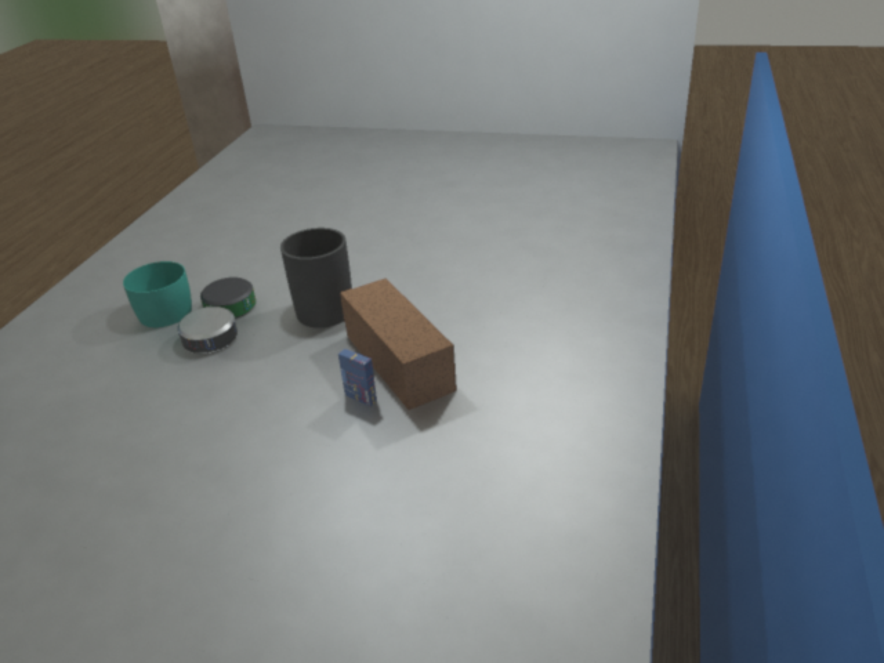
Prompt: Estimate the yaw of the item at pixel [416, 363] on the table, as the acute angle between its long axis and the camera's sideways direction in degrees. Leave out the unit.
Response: 61

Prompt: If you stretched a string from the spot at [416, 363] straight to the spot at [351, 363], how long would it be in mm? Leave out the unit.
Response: 89

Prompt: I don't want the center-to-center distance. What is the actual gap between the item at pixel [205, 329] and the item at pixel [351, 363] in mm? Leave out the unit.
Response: 230

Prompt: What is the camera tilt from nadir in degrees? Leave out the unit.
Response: 55

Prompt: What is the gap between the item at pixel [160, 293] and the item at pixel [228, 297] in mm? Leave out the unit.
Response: 17

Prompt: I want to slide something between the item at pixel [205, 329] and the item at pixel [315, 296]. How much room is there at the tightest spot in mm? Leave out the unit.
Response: 91

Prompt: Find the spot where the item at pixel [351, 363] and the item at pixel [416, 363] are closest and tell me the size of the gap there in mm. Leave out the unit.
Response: 26

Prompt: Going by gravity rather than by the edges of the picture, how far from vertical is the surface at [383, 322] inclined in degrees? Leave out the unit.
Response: 90

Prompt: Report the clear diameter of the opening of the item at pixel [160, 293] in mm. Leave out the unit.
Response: 93

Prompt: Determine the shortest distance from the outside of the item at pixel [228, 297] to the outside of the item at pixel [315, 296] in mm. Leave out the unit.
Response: 72

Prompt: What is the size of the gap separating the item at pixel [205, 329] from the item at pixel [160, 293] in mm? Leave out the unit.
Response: 36

